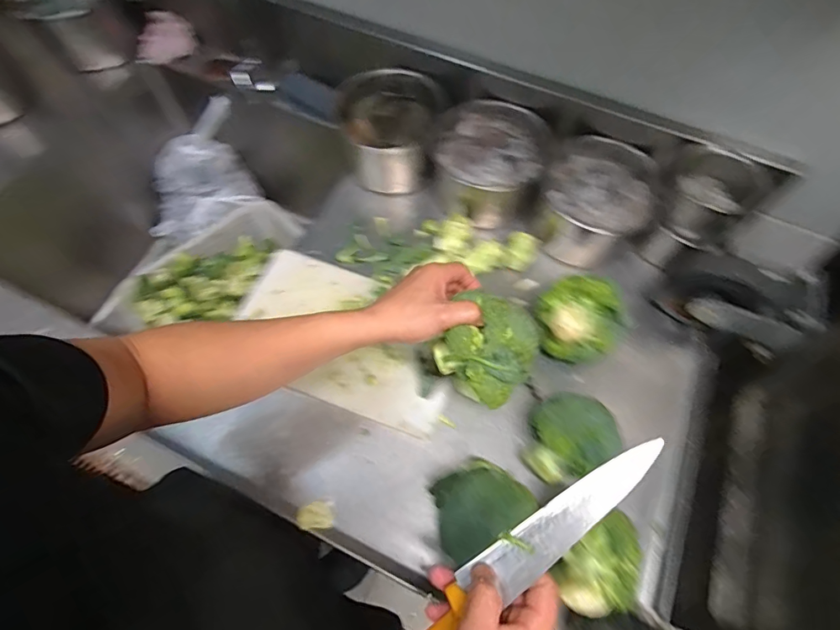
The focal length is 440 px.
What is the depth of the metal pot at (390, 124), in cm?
74.0
